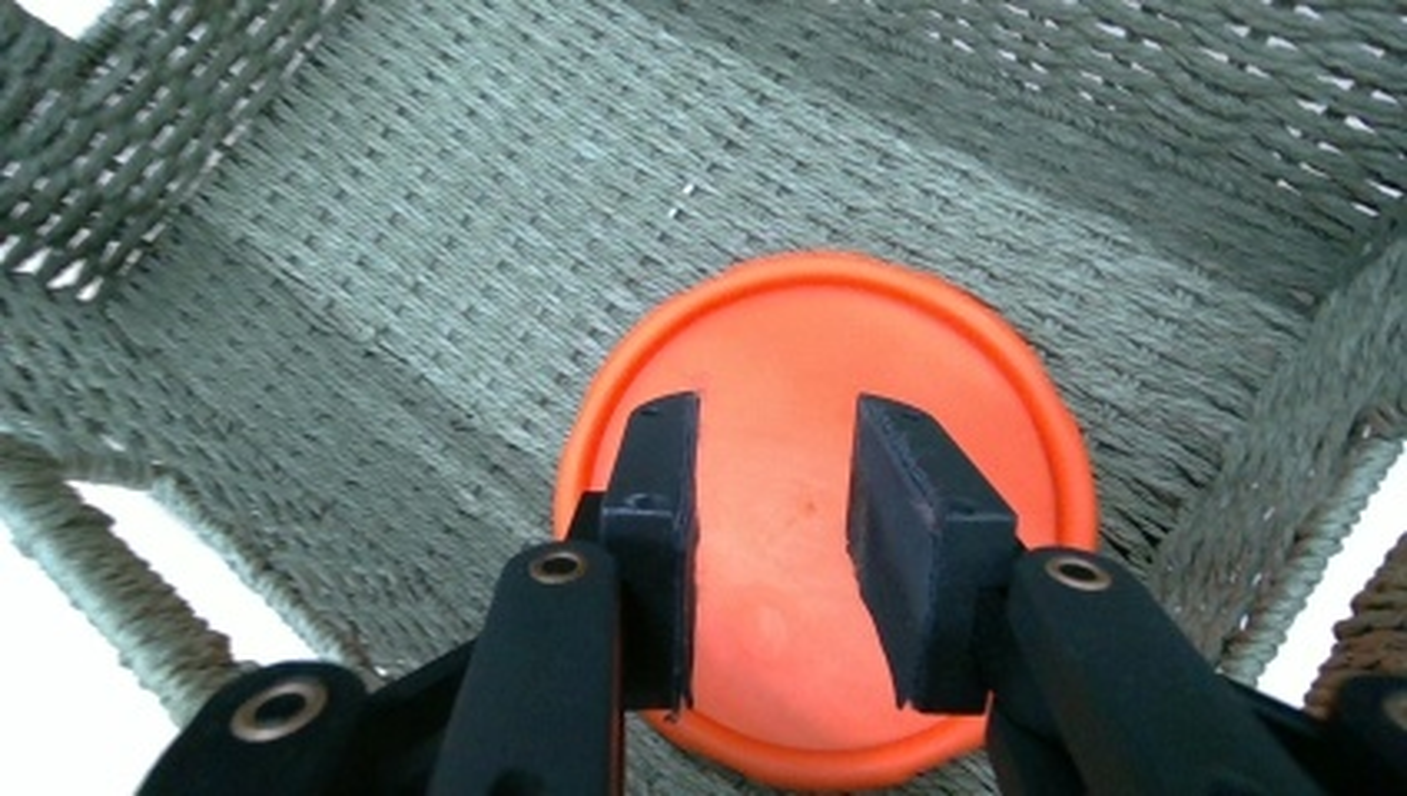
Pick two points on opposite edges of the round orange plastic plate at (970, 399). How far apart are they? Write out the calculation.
True size ≈ 15.6 cm
Edges: (680, 745), (945, 285)
Apparent size = √((945 − 680)² + (745 − 285)²) = 531 px
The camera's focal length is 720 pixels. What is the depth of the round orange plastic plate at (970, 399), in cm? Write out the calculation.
Distance = focal length × true size / apparent size = 720 × 15.6 / 531 = 21.2 cm
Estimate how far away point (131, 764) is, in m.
0.256
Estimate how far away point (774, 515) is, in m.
0.216
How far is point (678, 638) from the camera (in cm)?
7.7
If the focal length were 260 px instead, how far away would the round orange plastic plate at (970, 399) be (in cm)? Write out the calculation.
Distance = focal length × true size / apparent size = 260 × 15.6 / 531 = 7.6 cm
